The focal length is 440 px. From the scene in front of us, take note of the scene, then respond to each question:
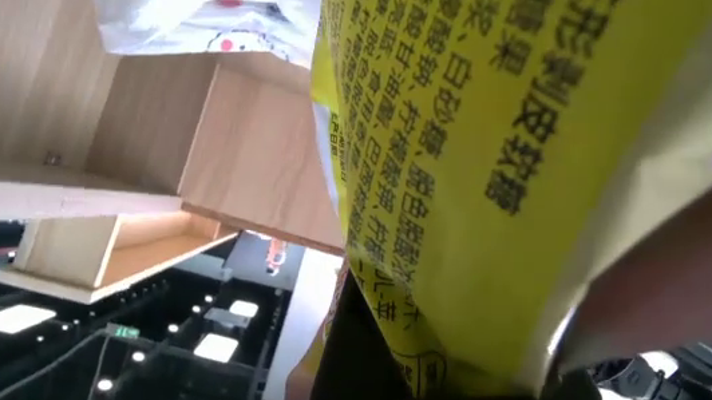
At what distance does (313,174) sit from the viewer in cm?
79.2

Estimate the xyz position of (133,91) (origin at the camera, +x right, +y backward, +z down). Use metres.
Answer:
(-0.352, -0.718, -0.172)

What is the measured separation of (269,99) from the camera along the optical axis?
2.549ft

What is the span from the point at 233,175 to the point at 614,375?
2.099 feet

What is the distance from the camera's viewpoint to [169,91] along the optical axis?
0.728m

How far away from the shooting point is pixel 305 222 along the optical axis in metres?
0.796

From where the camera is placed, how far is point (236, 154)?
77.0cm

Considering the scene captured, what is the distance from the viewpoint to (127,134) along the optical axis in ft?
2.356

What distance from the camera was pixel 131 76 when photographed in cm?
71.6

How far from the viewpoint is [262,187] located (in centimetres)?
78.0

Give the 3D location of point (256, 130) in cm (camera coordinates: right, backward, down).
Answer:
(-17.1, -77.4, -12.1)

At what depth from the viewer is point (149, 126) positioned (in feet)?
2.376

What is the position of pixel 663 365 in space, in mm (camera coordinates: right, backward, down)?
(406, -541, 219)
